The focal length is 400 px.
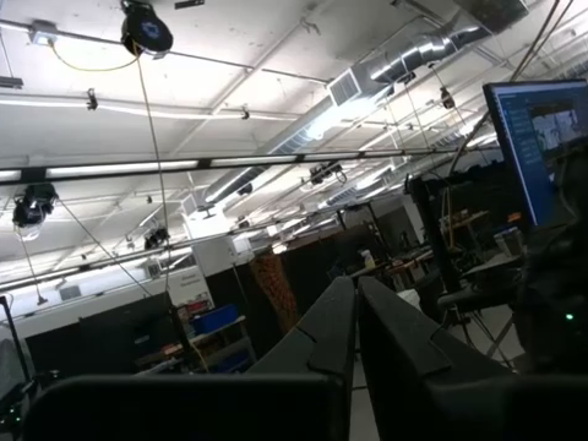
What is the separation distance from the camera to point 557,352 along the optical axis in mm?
427

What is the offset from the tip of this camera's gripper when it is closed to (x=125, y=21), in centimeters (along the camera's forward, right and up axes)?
(224.7, -98.7, 117.1)

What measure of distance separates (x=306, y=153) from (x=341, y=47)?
1.647 meters

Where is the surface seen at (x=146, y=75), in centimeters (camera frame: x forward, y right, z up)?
(309.3, -111.7, 110.4)

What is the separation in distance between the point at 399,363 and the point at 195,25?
309.4 cm

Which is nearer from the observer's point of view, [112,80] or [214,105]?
[112,80]

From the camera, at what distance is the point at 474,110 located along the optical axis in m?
5.265

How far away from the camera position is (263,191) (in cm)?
557.0

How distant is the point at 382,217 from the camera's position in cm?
543.1

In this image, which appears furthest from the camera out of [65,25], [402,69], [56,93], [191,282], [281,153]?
[191,282]

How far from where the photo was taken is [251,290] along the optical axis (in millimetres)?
5722

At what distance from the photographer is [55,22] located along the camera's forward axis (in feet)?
7.733

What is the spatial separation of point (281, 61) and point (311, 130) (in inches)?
43.53

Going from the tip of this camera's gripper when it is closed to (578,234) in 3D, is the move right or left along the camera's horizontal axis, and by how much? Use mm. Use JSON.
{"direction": "right", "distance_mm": 319}

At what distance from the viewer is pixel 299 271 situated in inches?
221.55

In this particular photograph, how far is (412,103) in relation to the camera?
5.288 metres

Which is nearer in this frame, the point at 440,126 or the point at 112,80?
the point at 112,80

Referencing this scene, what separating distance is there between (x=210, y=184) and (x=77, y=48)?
8.926ft

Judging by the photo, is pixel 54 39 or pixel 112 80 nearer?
pixel 54 39

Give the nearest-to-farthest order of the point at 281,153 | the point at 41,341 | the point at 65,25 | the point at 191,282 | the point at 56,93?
the point at 65,25, the point at 56,93, the point at 41,341, the point at 281,153, the point at 191,282

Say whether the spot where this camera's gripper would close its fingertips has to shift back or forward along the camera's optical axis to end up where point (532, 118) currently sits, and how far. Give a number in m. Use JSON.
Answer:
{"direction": "forward", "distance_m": 0.912}

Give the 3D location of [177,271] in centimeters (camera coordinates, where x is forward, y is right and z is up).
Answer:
(525.1, -150.8, -66.1)

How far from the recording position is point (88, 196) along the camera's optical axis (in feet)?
15.075

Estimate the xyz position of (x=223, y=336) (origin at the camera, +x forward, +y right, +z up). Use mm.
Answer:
(5390, -938, -1558)

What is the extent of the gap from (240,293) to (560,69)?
16.721 ft

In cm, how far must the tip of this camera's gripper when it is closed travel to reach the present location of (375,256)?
543.0

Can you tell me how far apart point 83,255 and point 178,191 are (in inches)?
53.67
